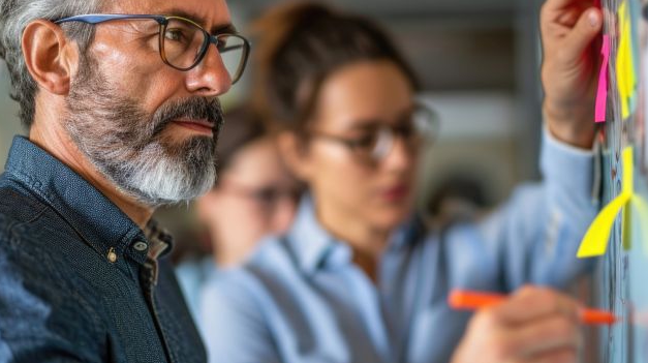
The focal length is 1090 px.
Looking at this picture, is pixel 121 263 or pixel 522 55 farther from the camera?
pixel 522 55

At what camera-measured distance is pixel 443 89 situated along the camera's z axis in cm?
281

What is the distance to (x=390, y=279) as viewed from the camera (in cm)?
156

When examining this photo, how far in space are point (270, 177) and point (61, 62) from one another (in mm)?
1158

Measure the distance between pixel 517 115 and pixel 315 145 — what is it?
0.94m

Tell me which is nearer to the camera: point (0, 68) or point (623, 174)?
point (623, 174)

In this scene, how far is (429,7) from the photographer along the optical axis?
7.82 feet

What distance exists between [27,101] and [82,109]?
0.35 feet

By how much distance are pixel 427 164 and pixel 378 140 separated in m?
1.58

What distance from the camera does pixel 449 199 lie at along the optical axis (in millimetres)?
2691

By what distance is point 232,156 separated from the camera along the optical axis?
6.91 ft

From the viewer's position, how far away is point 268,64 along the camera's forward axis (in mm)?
1650

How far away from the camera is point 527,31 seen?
233cm

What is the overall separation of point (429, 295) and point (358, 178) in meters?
0.19

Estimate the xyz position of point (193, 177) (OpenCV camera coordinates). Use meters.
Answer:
(-0.11, 0.00, 0.95)

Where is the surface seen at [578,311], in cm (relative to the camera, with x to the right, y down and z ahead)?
(26, 13, 112)

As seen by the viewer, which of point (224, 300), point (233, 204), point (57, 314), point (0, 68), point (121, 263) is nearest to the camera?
point (57, 314)

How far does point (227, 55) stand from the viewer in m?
2.52

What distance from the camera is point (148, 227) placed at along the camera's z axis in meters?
1.06

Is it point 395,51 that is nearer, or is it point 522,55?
point 395,51

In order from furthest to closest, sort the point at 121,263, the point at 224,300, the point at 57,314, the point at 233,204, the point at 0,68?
the point at 0,68, the point at 233,204, the point at 224,300, the point at 121,263, the point at 57,314

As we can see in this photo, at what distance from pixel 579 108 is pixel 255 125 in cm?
110

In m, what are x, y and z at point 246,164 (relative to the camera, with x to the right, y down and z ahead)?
(-0.15, -0.03, 2.11)
